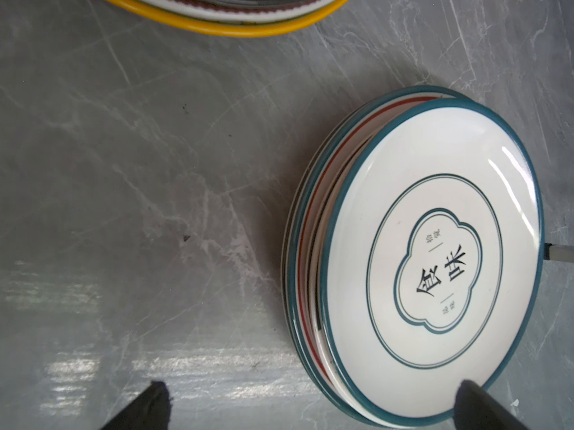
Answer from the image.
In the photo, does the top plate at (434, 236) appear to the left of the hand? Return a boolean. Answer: false
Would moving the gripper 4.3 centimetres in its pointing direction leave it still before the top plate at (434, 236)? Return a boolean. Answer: true
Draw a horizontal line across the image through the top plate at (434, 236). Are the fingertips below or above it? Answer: below
